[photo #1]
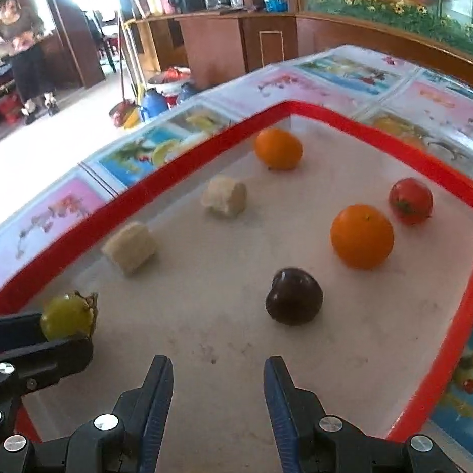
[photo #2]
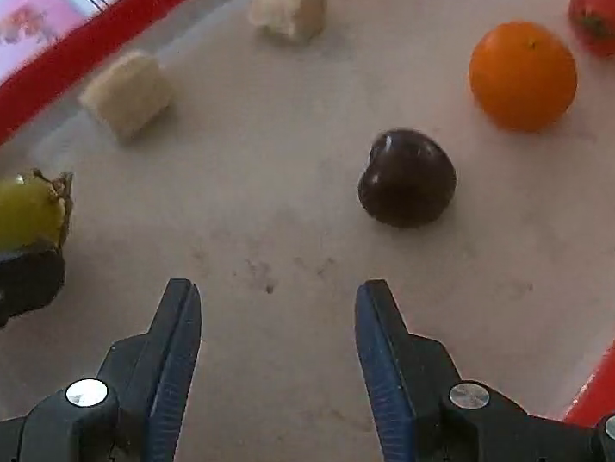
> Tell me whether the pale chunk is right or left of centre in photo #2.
left
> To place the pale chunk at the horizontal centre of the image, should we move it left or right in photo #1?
right
